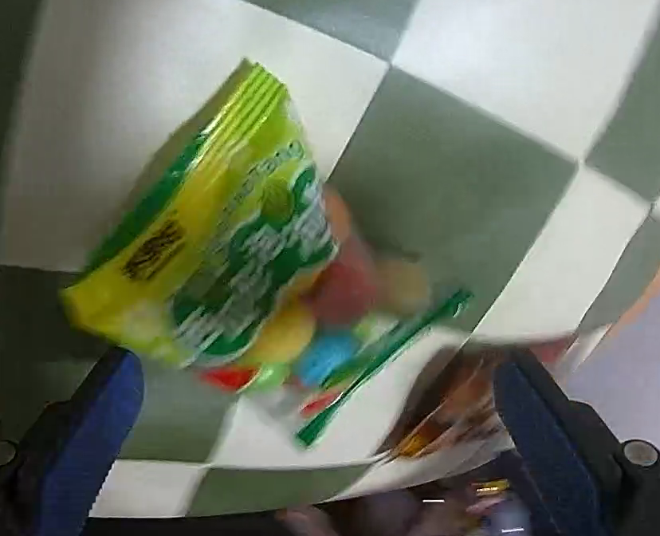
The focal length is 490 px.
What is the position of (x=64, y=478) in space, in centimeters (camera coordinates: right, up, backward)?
(-4.6, -3.9, -7.2)

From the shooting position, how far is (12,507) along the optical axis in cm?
5.9

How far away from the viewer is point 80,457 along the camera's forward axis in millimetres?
80

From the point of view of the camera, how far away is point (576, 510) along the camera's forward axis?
0.237ft

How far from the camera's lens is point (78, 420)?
82 millimetres

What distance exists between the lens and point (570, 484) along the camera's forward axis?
76mm

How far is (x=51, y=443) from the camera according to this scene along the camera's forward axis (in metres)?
0.074

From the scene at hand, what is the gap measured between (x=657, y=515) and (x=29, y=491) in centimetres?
9.9

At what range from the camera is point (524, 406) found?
0.323ft

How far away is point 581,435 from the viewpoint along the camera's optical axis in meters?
0.079

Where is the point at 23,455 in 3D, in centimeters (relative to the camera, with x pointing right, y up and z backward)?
(-5.3, -3.5, -7.0)

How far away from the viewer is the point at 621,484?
0.068 meters

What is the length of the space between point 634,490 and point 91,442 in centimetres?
9.9

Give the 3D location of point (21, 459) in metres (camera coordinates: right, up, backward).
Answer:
(-0.053, -0.035, -0.069)
